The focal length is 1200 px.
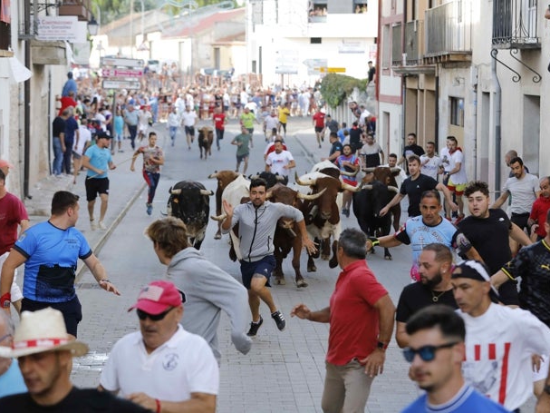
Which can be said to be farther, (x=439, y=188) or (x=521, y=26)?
(x=521, y=26)

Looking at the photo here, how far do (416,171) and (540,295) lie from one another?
9197 mm

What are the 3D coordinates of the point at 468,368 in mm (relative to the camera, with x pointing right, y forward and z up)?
(1019, 6294, -847)

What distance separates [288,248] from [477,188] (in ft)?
22.4

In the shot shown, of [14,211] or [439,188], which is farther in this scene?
[439,188]

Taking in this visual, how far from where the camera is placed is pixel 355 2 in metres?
77.0

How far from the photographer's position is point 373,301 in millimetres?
7563

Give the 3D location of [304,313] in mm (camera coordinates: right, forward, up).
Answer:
(194, 7776, -693)

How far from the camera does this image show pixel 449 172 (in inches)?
948

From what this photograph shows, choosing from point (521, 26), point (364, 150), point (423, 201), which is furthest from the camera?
point (364, 150)

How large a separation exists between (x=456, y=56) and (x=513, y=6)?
558 centimetres

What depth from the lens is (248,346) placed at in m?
7.55

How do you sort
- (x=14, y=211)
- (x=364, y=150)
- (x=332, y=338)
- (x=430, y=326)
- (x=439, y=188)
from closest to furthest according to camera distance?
(x=430, y=326) → (x=332, y=338) → (x=14, y=211) → (x=439, y=188) → (x=364, y=150)

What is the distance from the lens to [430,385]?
181 inches

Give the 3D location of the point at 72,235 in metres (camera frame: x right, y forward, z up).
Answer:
(-1.61, 9.54, -0.23)

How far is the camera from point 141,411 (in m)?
4.83

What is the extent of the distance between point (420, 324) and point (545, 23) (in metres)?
16.9

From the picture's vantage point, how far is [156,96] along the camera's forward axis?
66.9 m

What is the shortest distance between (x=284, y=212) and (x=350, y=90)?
43.2 metres

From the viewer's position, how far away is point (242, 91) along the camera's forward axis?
238 feet

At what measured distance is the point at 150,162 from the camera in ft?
79.7

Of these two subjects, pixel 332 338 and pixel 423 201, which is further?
pixel 423 201

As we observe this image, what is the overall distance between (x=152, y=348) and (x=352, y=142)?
28.9 metres
